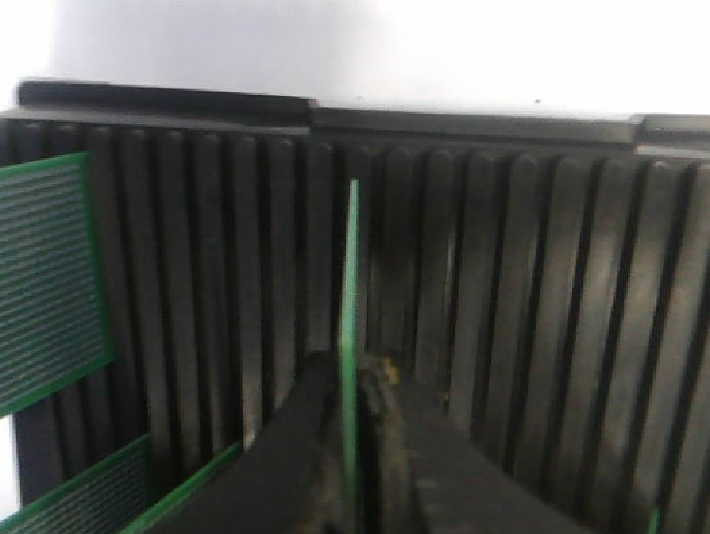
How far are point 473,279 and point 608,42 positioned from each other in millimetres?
72

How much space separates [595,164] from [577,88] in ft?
0.12

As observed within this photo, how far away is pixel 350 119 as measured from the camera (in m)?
0.17

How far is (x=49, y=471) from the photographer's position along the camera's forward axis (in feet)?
0.66

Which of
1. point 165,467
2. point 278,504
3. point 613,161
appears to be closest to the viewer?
point 278,504

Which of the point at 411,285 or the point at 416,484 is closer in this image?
the point at 416,484

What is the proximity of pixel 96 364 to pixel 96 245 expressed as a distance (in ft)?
0.11

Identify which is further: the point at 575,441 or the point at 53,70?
the point at 53,70

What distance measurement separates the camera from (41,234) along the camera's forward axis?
160mm

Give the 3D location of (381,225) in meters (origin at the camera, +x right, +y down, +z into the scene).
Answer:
(0.006, -0.010, 0.160)

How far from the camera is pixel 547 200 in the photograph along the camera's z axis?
151 mm

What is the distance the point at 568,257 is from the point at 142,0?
0.14 meters

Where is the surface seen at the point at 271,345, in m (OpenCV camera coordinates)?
(-0.022, 0.021, 0.177)

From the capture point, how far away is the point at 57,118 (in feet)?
0.56

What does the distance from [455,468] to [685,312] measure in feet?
0.31

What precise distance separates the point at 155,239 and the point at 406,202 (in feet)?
0.22

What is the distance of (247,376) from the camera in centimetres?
17.9

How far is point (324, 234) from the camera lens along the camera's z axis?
0.16 meters

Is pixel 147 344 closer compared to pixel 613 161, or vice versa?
pixel 613 161

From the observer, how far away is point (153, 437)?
0.19m

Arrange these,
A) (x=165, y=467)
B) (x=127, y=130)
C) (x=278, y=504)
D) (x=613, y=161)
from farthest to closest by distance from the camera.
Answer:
(x=165, y=467), (x=127, y=130), (x=613, y=161), (x=278, y=504)

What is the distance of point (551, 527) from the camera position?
67 millimetres

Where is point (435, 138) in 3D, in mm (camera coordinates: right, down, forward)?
(19, -31, 157)
